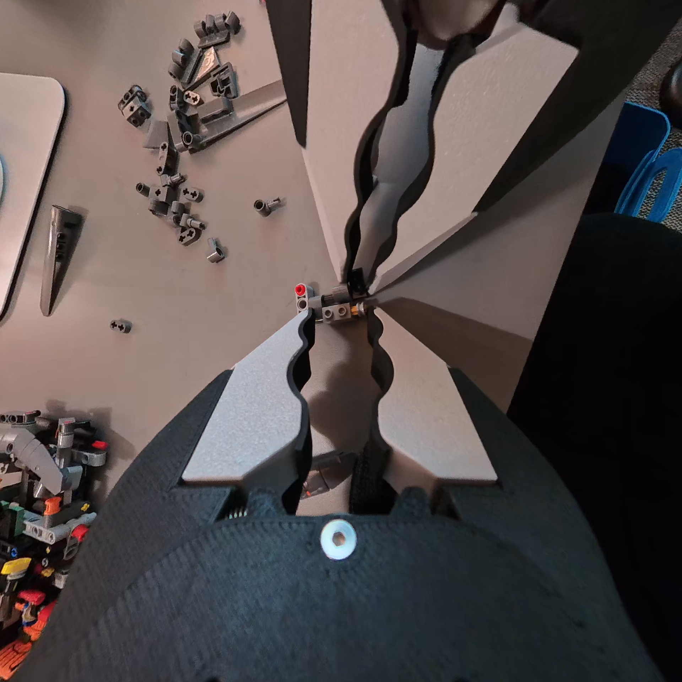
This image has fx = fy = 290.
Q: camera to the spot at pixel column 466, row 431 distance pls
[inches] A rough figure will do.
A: About 3 in
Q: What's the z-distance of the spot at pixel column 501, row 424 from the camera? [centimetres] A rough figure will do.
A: About 7 cm
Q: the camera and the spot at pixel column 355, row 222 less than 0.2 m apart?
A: Yep
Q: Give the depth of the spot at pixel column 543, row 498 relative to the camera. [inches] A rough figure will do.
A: About 2 in
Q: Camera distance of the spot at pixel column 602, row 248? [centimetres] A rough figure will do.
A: About 21 cm
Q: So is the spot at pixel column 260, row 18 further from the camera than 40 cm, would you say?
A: Nope
